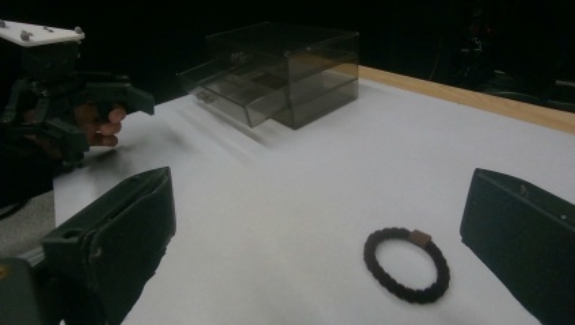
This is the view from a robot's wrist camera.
Depth-wise, which is further back, the spot at (487, 49) or the spot at (558, 130)? -> spot at (487, 49)
Give a pixel on the drawer box, and its distance along the optical axis in m. -> (285, 71), 0.370 meters
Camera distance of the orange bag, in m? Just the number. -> not in frame
